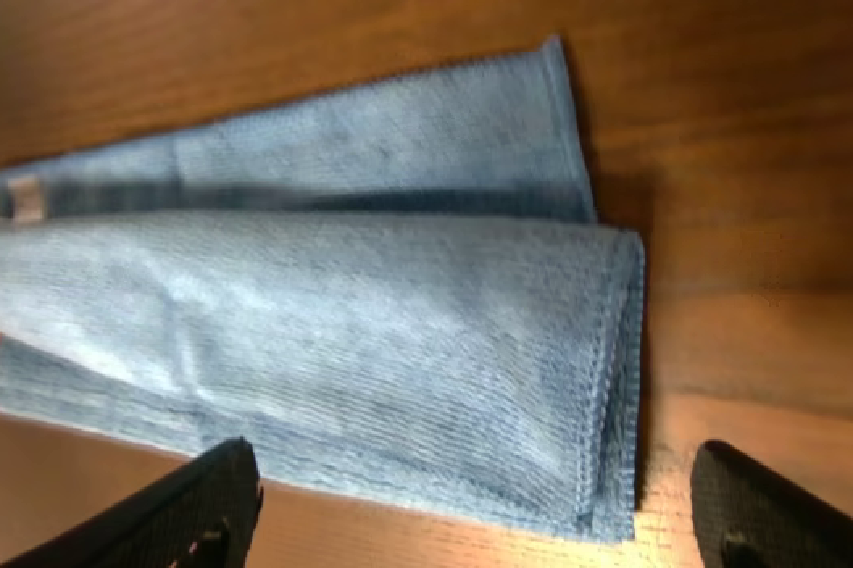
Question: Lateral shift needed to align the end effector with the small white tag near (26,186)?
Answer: Looks like 205 mm to the left.

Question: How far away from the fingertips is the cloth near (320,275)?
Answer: About 73 mm straight-line.

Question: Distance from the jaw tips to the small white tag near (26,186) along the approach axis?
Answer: Approx. 164 mm.

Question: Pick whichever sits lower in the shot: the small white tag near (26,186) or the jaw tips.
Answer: In the shot, the jaw tips appear lower than the small white tag near (26,186).

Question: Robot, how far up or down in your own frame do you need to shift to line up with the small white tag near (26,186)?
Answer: That's 14 mm up, gripper frame.

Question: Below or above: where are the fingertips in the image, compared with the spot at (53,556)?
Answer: In the image, the fingertips are above the spot at (53,556).

